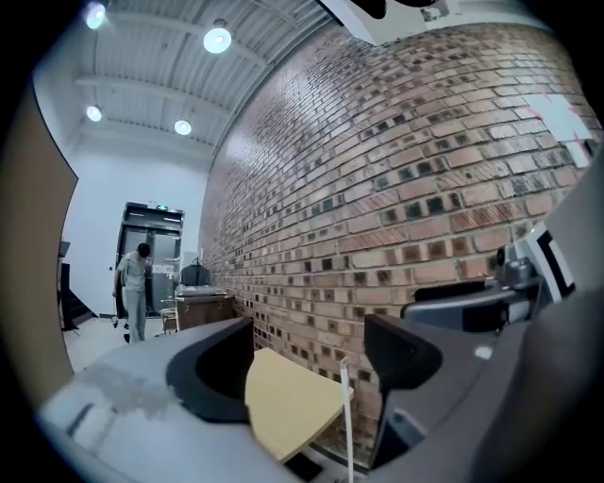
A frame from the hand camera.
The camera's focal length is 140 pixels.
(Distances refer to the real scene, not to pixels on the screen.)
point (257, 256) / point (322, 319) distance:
62.0 cm
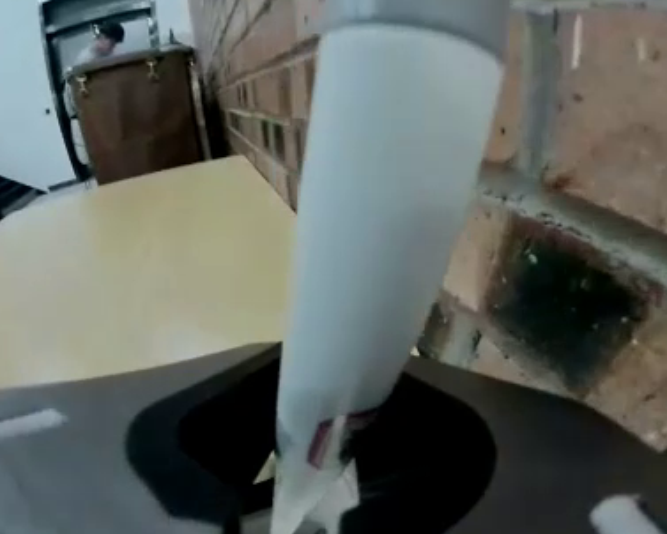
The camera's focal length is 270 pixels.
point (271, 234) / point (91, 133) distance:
81.8 cm
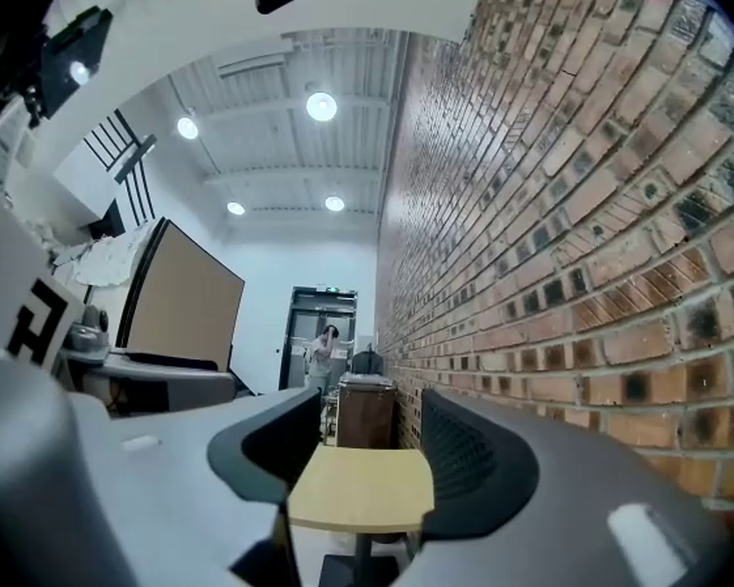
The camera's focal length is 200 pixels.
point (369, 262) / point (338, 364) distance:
323.0 cm
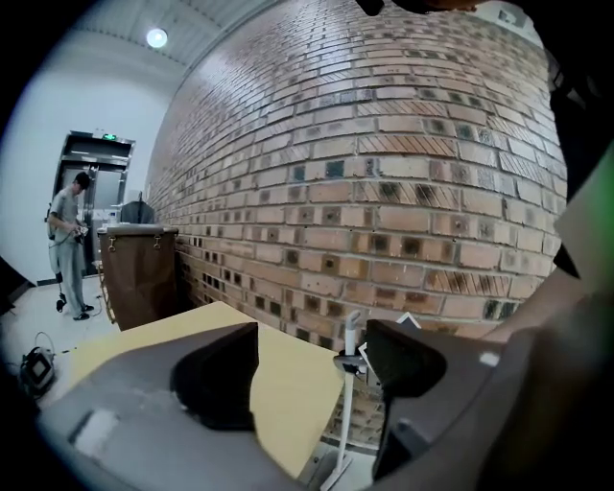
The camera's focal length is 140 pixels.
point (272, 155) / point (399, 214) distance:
41.1 cm
